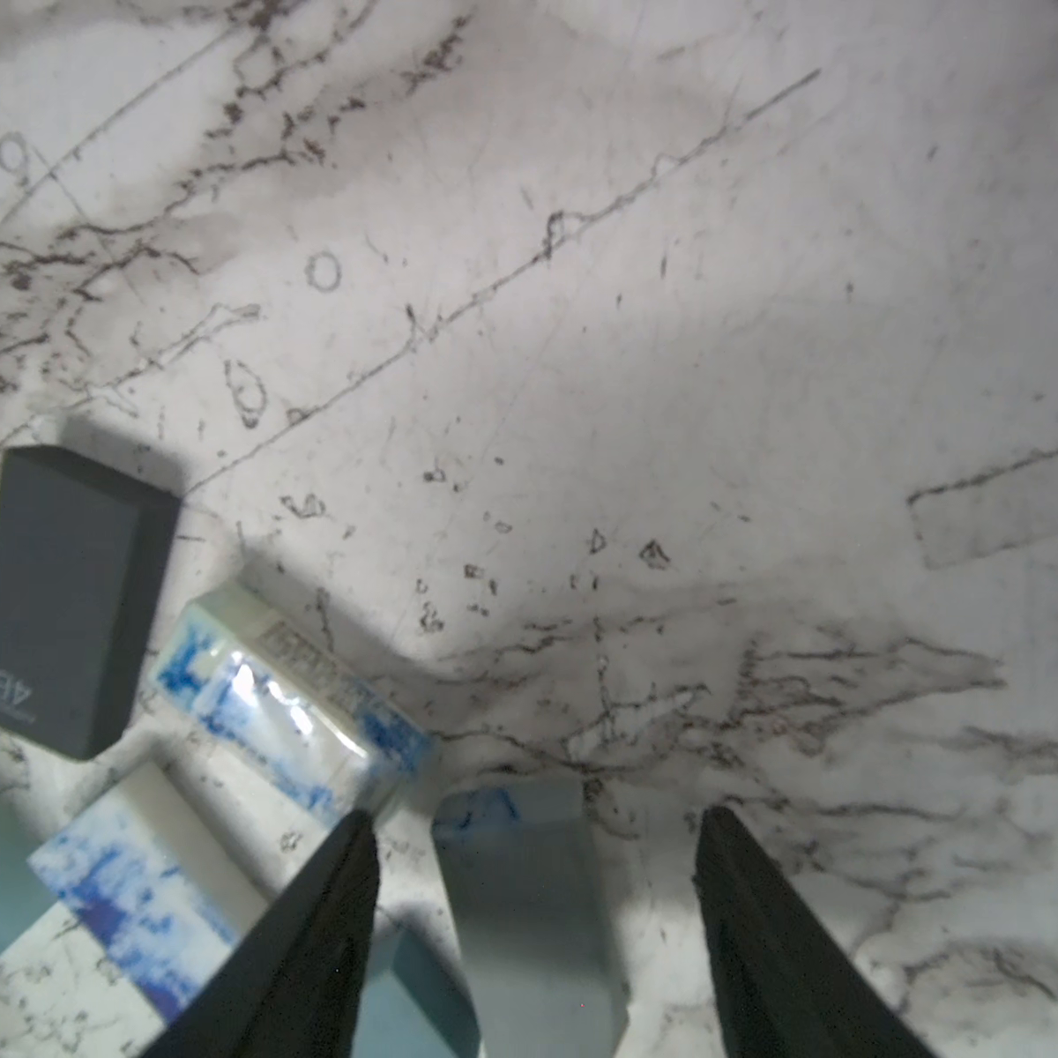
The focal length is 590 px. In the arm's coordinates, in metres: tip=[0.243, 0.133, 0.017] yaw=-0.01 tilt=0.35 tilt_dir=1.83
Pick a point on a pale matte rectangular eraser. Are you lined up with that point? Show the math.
Pale matte rectangular eraser: pixel (523, 905)
Spot straight below the gripper: (547, 851)
Error right in the image ≈ -0.004 m
Error up in the image ≈ -0.010 m
Image right, in the arm's axes = (cos(yaw), sin(yaw)) = (cos(-0.01), sin(-0.01)) = (1.000, -0.010)
Image up, in the arm's axes = (-sin(yaw), cos(yaw)) = (0.010, 1.000)
Move = error right × image right + error up × image up = -0.004 × (1.000, -0.010) + (-0.010) × (0.010, 1.000) = (-0.004, -0.010) m
Goal = tip + move = (0.243, 0.133) + (-0.004, -0.010) = (0.239, 0.123) m
Distance to move = √((-0.004)² + (-0.010)²) = 0.011 m
Lined up (within 0.02 m)? 0.011 < 0.02, so yes
